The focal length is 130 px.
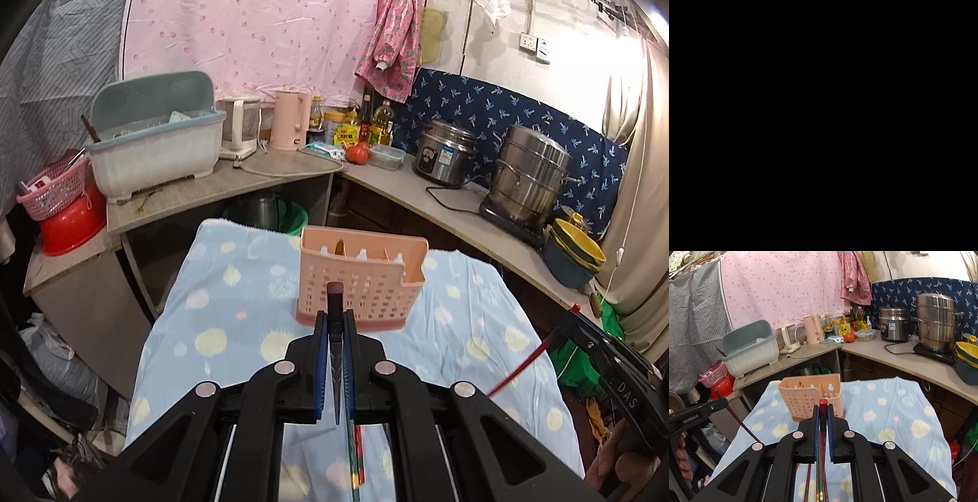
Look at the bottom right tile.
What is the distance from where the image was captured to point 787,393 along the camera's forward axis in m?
0.381

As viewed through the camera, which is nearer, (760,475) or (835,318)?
(760,475)

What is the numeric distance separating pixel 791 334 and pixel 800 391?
2.442 ft

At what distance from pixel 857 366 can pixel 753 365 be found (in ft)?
2.621

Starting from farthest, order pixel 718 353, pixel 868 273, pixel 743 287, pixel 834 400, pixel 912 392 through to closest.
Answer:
pixel 868 273
pixel 718 353
pixel 743 287
pixel 912 392
pixel 834 400

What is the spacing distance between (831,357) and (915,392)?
0.754 metres

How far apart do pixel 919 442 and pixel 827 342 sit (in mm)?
968

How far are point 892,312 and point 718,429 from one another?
1559 millimetres

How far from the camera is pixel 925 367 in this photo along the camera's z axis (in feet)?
1.664

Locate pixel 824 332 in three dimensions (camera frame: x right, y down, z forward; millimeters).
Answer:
(5, -415, 1190)

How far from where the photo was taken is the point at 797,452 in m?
0.066

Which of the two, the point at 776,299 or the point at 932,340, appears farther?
the point at 776,299

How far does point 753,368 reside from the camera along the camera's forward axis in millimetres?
797

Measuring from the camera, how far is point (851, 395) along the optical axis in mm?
496

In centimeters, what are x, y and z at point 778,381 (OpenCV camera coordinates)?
(-25.1, 2.9, 71.2)

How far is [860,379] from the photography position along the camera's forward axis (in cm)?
111.5

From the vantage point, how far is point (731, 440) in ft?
2.545

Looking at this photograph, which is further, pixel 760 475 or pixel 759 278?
pixel 759 278

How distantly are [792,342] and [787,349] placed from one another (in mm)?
70

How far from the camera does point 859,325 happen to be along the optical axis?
113.7 centimetres

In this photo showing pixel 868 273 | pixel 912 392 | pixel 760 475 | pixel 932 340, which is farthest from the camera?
pixel 868 273

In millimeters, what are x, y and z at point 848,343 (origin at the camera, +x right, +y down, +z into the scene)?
(200, -259, 1014)

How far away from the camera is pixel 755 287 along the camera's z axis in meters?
0.764
